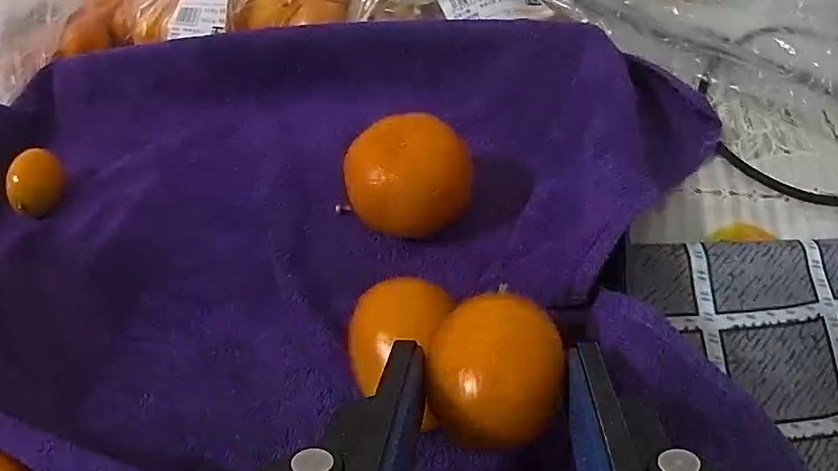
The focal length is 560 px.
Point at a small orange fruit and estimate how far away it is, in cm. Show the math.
Position in the image: (406, 170)
Edges: (343, 175), (472, 175)
Apparent span = 472 - 343 = 129 px
True span ≈ 4.2 cm
Distance = focal length × true span / apparent span = 560 × 4.2 / 129 = 18.2 cm
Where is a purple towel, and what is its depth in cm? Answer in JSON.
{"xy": [161, 329], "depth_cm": 16.5}
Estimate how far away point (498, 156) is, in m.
0.213
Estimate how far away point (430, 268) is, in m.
0.178
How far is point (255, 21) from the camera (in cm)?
27.6
